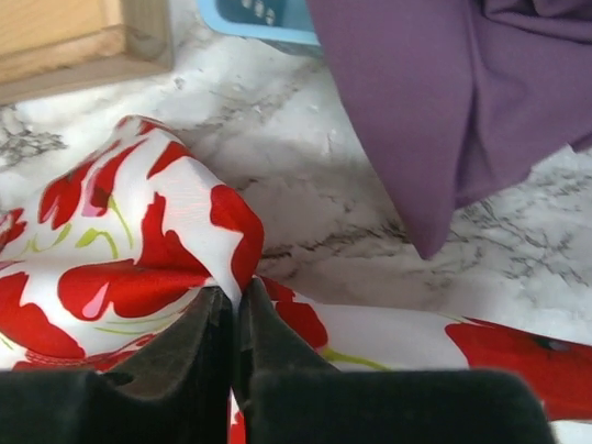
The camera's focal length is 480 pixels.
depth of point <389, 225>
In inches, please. Approximately 11.2 inches
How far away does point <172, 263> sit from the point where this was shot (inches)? Approximately 6.2 inches
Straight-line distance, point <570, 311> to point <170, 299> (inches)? Approximately 8.6 inches
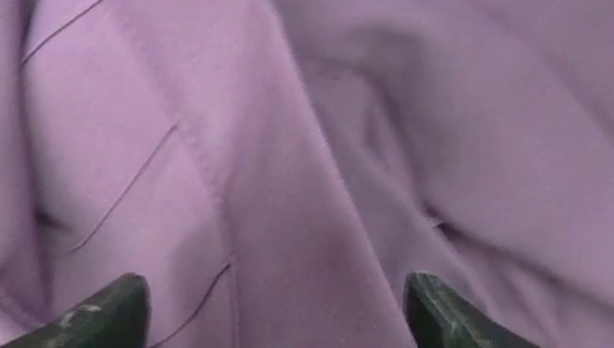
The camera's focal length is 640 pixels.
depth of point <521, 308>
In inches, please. Approximately 8.6 inches
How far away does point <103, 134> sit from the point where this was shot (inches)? Approximately 6.8 inches
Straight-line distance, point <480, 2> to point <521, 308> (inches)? Approximately 4.1 inches
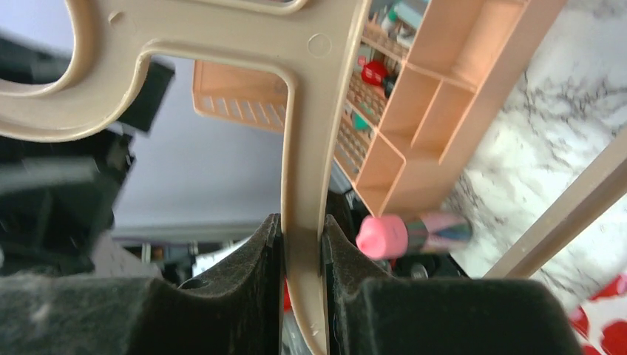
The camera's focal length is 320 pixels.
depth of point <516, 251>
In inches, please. Approximately 12.0 inches
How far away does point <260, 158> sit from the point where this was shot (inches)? Approximately 26.6 inches
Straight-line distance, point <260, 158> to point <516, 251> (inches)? Approximately 19.5 inches
